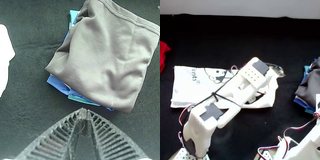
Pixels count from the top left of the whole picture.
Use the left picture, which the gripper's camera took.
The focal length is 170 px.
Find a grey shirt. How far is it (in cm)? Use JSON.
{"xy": [110, 63], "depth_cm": 29.8}
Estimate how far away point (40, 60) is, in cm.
31.3
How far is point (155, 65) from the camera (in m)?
0.395
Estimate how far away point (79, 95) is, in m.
0.299
